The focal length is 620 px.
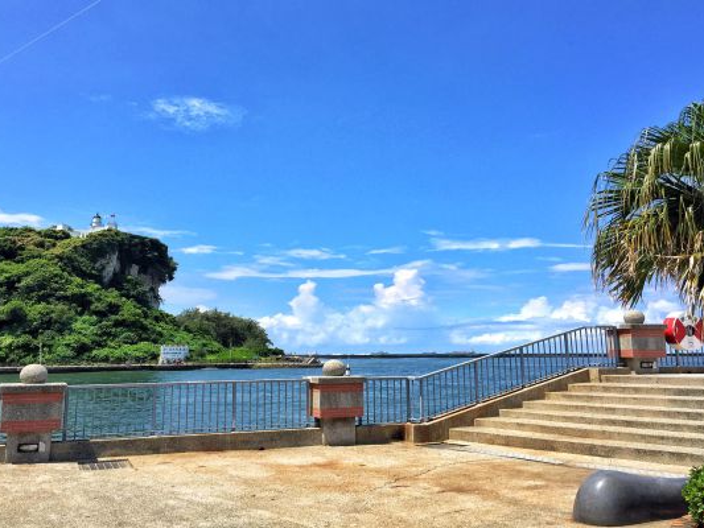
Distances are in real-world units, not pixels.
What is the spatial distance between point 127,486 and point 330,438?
14.3 feet

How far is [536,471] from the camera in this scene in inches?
352

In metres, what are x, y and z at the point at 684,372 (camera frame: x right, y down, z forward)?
(8.00, 2.62, 14.88)

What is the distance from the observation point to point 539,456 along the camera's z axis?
10269 millimetres

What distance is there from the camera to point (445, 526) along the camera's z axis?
6.18 meters

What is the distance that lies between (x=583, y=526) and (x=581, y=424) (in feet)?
19.0

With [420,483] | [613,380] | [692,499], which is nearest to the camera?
[692,499]

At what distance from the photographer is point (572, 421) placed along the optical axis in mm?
11717

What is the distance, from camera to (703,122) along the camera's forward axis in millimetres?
5926

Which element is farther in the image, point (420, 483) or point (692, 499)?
point (420, 483)

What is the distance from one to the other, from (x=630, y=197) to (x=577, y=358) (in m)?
8.62

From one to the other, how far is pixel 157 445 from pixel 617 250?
8018 millimetres

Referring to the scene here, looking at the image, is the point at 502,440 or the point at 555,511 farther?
the point at 502,440

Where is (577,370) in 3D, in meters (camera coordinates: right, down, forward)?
(5.10, 2.40, 14.00)

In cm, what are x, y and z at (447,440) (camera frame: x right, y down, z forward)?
(187, 347, 1223)

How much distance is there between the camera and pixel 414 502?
721 cm

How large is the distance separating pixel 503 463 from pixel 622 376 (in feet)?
17.1

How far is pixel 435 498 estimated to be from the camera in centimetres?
739

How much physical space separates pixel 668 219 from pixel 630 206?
44 cm

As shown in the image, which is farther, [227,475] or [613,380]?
[613,380]

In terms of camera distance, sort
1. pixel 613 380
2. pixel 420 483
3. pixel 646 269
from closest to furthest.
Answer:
1. pixel 646 269
2. pixel 420 483
3. pixel 613 380

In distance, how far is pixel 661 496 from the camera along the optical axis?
6.09 m

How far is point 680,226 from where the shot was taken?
19.7 feet
